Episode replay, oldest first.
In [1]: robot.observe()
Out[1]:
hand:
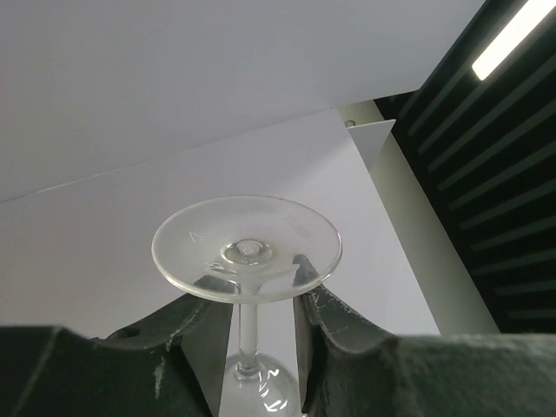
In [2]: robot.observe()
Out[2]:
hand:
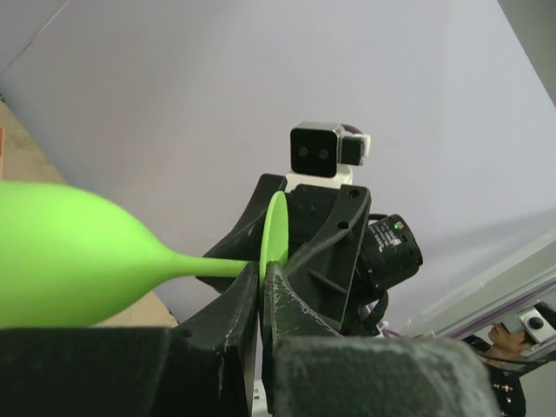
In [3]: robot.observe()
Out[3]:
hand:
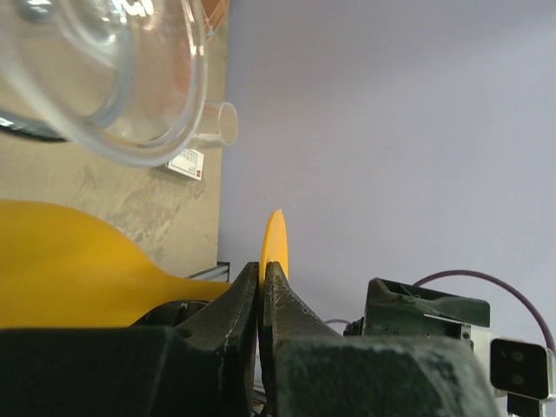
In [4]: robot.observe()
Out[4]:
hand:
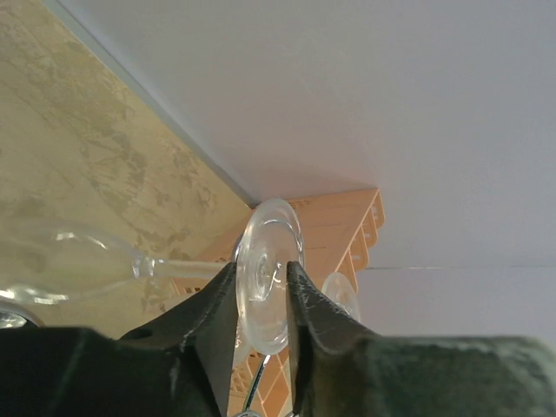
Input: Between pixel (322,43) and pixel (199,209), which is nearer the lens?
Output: pixel (322,43)
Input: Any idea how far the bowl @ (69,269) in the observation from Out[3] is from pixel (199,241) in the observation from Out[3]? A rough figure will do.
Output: 62 centimetres
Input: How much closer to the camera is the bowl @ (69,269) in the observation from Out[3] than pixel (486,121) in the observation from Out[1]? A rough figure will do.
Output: 165 centimetres
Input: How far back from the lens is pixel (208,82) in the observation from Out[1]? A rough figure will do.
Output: 67 centimetres
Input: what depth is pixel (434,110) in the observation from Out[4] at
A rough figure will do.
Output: 49 centimetres
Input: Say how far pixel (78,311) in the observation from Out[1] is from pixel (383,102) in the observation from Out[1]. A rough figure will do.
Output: 243 centimetres
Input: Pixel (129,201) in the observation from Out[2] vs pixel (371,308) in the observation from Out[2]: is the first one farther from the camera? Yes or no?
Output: yes
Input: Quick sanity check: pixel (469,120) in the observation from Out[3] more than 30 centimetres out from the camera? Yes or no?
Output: yes
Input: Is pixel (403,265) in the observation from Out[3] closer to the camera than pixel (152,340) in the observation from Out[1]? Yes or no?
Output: no
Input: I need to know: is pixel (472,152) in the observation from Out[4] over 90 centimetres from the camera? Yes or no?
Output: no
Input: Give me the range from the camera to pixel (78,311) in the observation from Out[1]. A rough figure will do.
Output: 68 centimetres
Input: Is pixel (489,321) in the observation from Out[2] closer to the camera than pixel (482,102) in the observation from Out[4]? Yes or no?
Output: no
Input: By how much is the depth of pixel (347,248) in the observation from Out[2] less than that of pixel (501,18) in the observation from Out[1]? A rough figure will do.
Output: 133 centimetres
